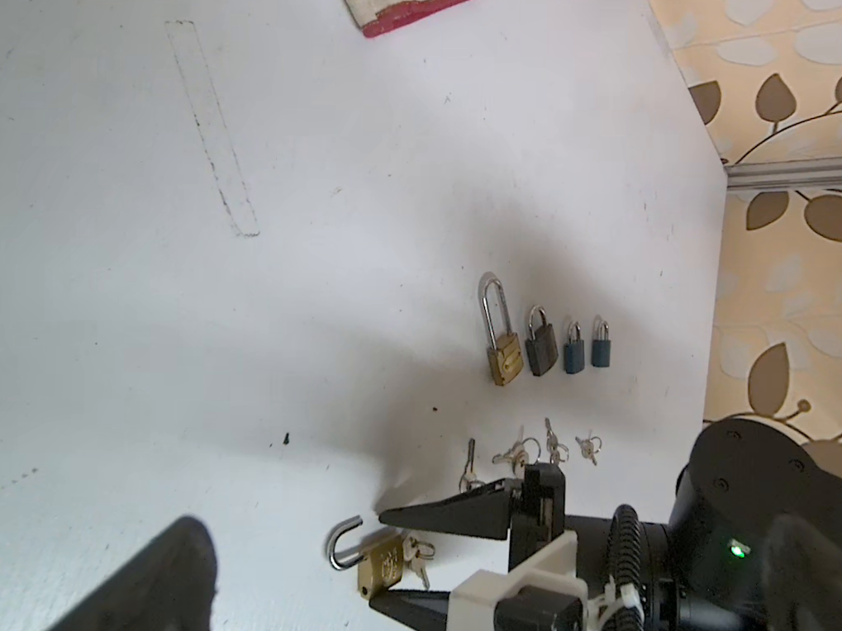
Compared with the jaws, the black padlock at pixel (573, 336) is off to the right.
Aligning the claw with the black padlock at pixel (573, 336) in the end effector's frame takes 78 mm to the right and 213 mm down.
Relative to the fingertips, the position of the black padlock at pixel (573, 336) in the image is higher.
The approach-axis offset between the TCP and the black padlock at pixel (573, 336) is 346 mm.
